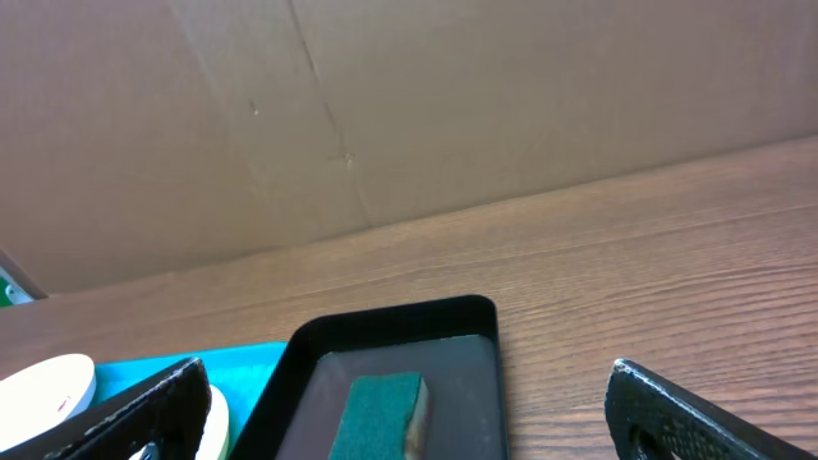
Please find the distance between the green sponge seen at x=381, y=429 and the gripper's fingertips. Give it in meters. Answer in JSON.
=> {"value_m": 0.204}
